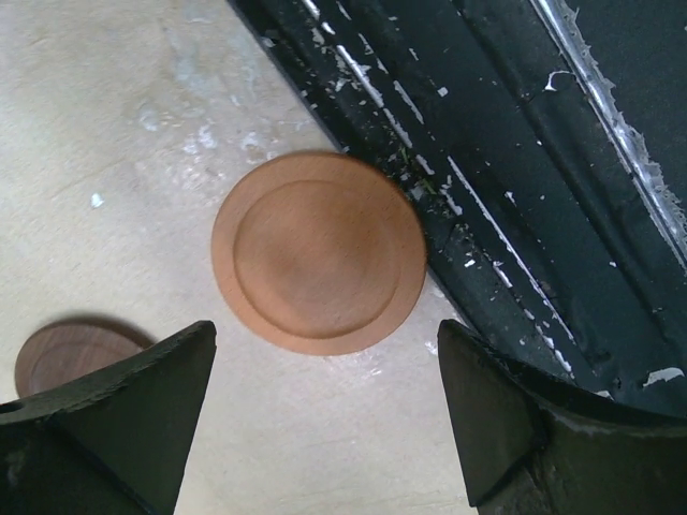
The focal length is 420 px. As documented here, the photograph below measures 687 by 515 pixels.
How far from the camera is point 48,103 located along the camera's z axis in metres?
0.17

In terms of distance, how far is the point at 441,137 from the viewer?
155mm

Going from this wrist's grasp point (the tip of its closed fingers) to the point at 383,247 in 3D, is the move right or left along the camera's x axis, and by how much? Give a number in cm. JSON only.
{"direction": "right", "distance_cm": 2.2}

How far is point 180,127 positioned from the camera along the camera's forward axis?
0.17 meters

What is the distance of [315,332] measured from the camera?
0.18 meters

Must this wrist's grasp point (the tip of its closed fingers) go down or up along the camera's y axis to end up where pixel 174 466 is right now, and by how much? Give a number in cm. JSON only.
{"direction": "down", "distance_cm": 3.1}

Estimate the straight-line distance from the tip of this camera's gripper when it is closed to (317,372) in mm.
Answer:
59

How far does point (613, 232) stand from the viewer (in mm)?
160

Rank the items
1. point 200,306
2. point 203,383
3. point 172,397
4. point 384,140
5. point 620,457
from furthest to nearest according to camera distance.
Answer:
1. point 200,306
2. point 384,140
3. point 203,383
4. point 172,397
5. point 620,457

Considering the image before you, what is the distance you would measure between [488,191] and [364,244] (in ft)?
0.17

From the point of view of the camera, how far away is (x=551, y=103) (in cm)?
14.6

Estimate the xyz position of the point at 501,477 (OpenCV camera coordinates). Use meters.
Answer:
(0.034, 0.048, 0.092)

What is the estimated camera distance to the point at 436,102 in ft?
0.49

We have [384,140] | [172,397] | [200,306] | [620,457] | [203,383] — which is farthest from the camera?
[200,306]

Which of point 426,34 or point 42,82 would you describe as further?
point 42,82

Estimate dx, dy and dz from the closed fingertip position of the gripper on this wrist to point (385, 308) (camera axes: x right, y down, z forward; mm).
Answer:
(24, -5, 27)

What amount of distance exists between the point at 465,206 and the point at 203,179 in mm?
107

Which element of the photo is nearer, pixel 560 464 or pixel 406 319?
pixel 560 464

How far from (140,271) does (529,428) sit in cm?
17.3

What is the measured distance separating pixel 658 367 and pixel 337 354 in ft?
0.45

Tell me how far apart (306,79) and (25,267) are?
15.9cm

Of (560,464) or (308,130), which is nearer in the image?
(560,464)

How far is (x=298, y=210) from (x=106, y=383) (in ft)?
0.30

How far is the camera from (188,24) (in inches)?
5.99

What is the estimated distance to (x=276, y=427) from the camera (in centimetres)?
21.4

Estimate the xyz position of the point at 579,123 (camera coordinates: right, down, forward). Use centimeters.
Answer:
(8.2, -4.9, 14.7)

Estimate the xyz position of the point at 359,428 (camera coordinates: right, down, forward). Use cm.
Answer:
(0.5, 8.4, 20.9)
